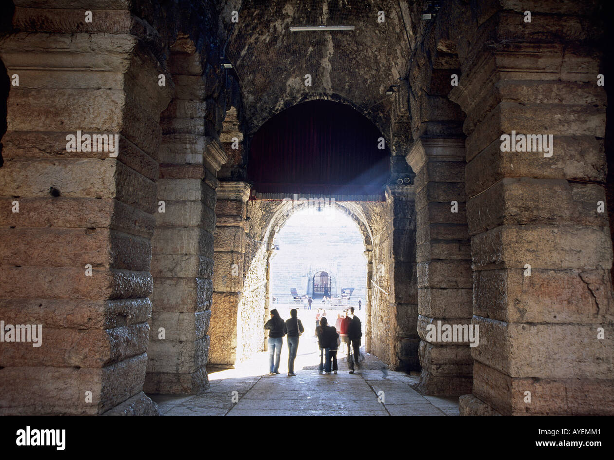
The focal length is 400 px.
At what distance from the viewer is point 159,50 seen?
10.8 ft

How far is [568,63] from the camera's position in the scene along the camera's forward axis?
9.88ft

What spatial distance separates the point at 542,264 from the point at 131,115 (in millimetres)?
3176

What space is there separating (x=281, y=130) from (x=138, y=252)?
5.59 meters

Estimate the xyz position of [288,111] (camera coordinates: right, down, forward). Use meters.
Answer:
(-0.38, -2.46, 8.23)

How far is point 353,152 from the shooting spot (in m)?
8.18

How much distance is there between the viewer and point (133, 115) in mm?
3016

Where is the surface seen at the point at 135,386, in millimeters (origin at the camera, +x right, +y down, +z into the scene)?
(-1318, 1200, 3049)

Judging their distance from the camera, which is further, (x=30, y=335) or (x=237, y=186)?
(x=237, y=186)

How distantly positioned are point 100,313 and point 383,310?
6580mm

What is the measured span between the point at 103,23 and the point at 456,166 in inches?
158

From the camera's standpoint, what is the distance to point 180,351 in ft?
15.3

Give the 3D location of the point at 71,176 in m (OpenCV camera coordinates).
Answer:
(-1.64, -0.37, 2.77)

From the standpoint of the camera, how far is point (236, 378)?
592 centimetres

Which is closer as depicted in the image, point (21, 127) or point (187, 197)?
point (21, 127)

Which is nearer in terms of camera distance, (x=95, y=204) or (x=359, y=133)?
(x=95, y=204)

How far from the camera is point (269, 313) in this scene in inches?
430

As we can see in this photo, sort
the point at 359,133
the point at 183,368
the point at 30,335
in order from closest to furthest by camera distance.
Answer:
the point at 30,335 → the point at 183,368 → the point at 359,133

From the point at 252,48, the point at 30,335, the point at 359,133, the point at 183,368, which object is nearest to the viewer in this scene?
the point at 30,335

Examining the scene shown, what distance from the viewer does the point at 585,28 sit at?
302 cm

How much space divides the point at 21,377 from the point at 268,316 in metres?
8.46

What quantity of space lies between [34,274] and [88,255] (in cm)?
39

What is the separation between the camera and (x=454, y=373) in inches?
185
